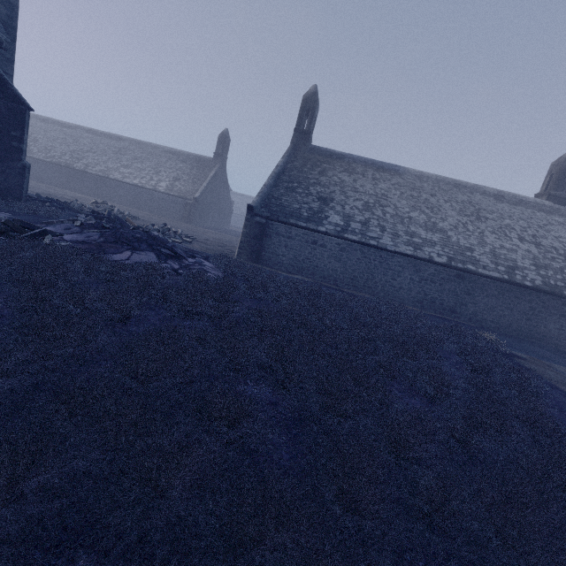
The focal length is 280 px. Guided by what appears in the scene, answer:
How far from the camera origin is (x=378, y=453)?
3.25m

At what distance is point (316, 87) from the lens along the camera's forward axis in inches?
831

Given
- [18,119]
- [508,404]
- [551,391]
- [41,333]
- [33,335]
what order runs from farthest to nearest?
[18,119]
[551,391]
[508,404]
[41,333]
[33,335]

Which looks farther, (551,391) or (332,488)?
(551,391)

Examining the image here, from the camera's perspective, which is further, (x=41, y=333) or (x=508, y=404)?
(x=508, y=404)

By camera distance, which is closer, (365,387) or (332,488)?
(332,488)

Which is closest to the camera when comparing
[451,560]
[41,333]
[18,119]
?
[451,560]

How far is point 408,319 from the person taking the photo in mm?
10625

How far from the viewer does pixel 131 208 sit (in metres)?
34.7

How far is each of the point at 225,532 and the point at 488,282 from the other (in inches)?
714

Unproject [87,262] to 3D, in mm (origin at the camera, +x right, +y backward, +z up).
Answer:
(-5286, -7672, 563)

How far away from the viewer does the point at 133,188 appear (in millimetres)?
34656

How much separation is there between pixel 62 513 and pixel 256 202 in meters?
16.1

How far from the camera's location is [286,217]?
16828mm

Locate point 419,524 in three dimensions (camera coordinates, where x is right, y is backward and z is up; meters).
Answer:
(1.30, -2.70, -2.30)

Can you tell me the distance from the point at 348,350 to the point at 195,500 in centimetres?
409

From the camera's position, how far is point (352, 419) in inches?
144

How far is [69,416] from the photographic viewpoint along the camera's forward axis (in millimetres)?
2684

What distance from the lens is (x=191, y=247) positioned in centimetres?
1683

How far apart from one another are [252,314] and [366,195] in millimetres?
14922

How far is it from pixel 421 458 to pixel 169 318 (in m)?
4.92

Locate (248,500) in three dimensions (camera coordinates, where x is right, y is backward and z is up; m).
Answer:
(-0.26, -2.19, -1.68)

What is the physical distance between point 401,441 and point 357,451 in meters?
0.76
